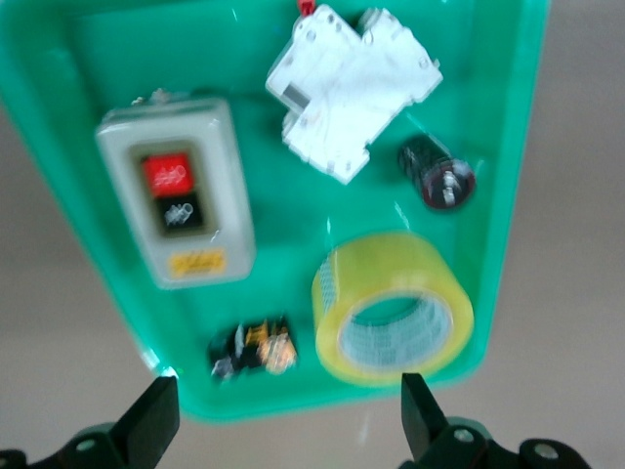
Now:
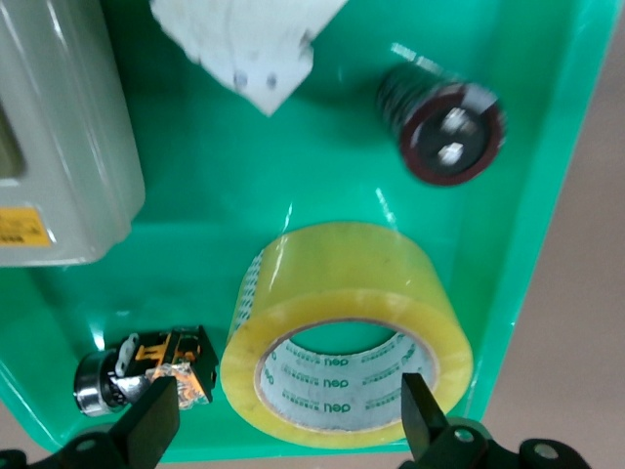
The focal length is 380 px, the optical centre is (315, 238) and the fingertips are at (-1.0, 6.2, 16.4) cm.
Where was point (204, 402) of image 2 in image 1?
[295, 367]
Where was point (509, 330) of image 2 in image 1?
[494, 292]
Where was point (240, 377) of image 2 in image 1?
[328, 342]
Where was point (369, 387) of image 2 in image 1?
[406, 336]
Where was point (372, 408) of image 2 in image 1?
[411, 351]
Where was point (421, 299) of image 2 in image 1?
[437, 278]
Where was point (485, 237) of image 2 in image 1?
[472, 235]
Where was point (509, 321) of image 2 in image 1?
[493, 289]
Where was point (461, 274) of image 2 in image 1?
[459, 259]
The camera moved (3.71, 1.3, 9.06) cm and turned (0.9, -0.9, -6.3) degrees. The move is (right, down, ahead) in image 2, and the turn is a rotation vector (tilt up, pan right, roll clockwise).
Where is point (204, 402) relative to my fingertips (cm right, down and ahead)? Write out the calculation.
Match in image 1: (295, 367)
Lens distortion: small
With the camera's turn undone = (295, 367) rotated by (-0.9, 0.9, 6.3) degrees = (286, 371)
Parallax in x = 286 − 204 = 82 px
Pixels from centre = 286 − 315 = -29 px
Depth = (focal length × move right − pixels from centre × move ahead) ÷ parallax = (380 × 3.71 − (-29) × 9.06) ÷ 82 = (1409.8 − (-262.74)) ÷ 82 = 1672.54 ÷ 82 = 20.4 cm
Right of the camera = (x − centre x) × depth ÷ focal length = (204 − 315) × 20.4 ÷ 380 = -6.0 cm
Down from the camera = (y − centre y) × depth ÷ focal length = (402 − 238) × 20.4 ÷ 380 = 8.8 cm
From the fingertips = (right, down, depth) − fingertips = (-6.0, 8.8, 20.4) − (-1.0, 6.2, 16.4) = (-5.0, 2.6, 4.0) cm
Is that point where the fingertips would close? no
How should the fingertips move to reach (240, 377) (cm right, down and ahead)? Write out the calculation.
Match in image 1: (328, 342)
Lens distortion: small
With the camera's turn undone = (328, 342) rotated by (-0.9, 0.9, 6.3) degrees = (322, 350)
Parallax in x = 322 − 240 = 82 px
Pixels from centre = 322 − 315 = 7 px
Depth = (focal length × move right − pixels from centre × move ahead) ÷ parallax = (380 × 3.71 − 7 × 9.06) ÷ 82 = (1409.8 − 63.42) ÷ 82 = 1346.38 ÷ 82 = 16.4 cm
Right of the camera = (x − centre x) × depth ÷ focal length = (240 − 315) × 16.4 ÷ 380 = -3.2 cm
Down from the camera = (y − centre y) × depth ÷ focal length = (377 − 238) × 16.4 ÷ 380 = 6.0 cm
From the fingertips = (right, down, depth) − fingertips = (-3.2, 6.0, 16.4) − (-1.0, 6.2, 16.4) = (-2.2, -0.2, 0.0) cm
Is that point where the fingertips would close? maybe
